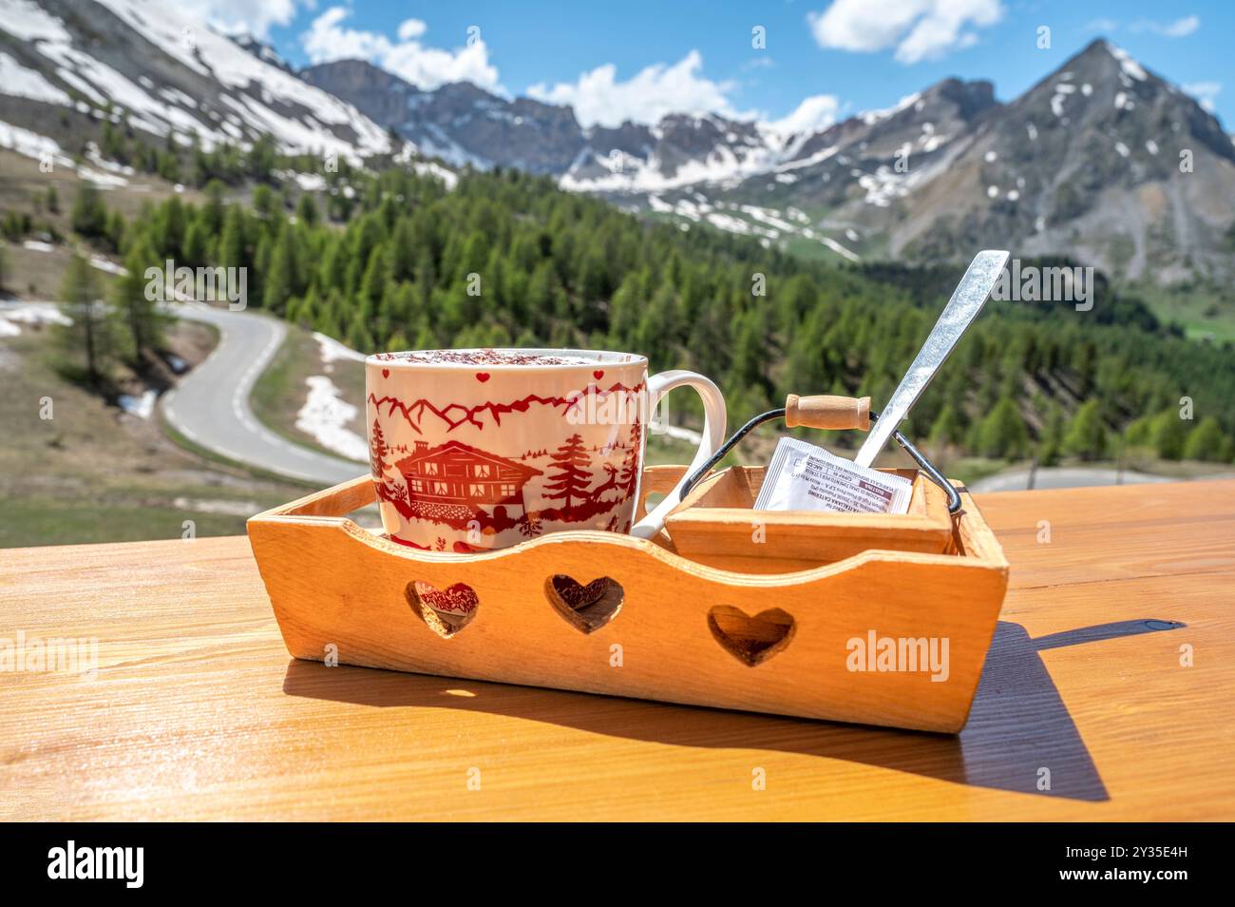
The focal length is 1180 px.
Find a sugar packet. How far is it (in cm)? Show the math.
Pixel: (827, 483)
Opposite edges: (766, 473), (910, 495)
Size in the image = sqrt((910 - 766)^2 + (495 - 473)^2) = 146 px
Actual size: about 5.2 cm
Depth = focal length * actual size / size in the image = 1180 * 5.2 / 146 = 42.0 cm
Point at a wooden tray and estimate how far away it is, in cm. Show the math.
Pixel: (637, 615)
Opposite edges: (267, 585), (989, 640)
Size in the image = sqrt((989 - 267)^2 + (640 - 585)^2) = 724 px
Actual size: about 23.4 cm
Depth = focal length * actual size / size in the image = 1180 * 23.4 / 724 = 38.1 cm
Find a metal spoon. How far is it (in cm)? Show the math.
Pixel: (935, 346)
Opposite edges: (859, 465), (999, 252)
Size in the image = sqrt((999 - 859)^2 + (465 - 252)^2) = 255 px
Actual size: about 8.8 cm
Depth = focal length * actual size / size in the image = 1180 * 8.8 / 255 = 40.7 cm
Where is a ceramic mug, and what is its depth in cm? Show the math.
Pixel: (518, 444)
Opposite edges: (370, 453), (723, 429)
Size in the image = sqrt((723 - 370)^2 + (453 - 429)^2) = 354 px
Actual size: about 11.8 cm
Depth = focal length * actual size / size in the image = 1180 * 11.8 / 354 = 39.3 cm
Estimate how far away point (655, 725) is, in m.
0.372
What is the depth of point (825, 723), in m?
0.371
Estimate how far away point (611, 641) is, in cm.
38.4
